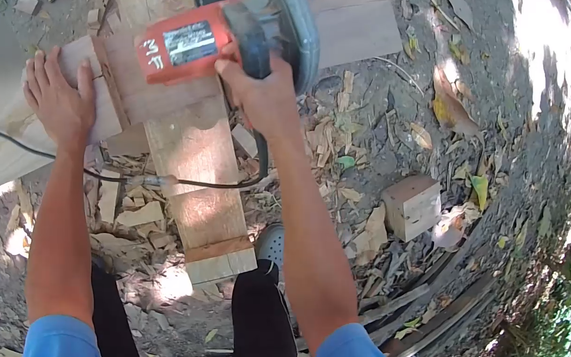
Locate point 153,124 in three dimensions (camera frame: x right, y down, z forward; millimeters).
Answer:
(-259, -109, 522)

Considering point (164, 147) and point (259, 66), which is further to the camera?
point (164, 147)

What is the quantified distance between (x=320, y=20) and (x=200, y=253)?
0.578 metres

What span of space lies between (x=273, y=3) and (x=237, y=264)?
570 millimetres

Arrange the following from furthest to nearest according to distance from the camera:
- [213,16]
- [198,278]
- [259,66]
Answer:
1. [198,278]
2. [213,16]
3. [259,66]

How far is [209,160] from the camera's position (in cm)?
58.4

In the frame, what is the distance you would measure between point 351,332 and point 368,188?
80.4 cm

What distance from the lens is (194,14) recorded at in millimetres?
313

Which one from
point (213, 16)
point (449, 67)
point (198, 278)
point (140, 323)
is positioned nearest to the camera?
point (213, 16)

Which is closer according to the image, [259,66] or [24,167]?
[259,66]

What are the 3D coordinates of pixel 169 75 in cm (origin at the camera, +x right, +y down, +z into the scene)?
(-14.4, -13.3, 32.9)

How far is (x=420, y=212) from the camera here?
965 millimetres

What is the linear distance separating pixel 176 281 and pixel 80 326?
0.812 m

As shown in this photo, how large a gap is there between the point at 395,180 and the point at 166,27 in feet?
3.182

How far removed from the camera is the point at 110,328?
2.003 feet

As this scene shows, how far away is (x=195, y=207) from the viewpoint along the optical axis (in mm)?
672

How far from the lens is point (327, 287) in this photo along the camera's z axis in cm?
31.3

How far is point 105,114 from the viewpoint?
14.47 inches

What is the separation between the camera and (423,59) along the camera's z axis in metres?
0.964

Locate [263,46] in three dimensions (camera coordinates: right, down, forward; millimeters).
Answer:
(-18, -133, 270)

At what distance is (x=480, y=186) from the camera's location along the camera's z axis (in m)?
1.185

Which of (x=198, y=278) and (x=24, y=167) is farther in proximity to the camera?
(x=198, y=278)

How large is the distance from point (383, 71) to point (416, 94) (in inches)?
7.12
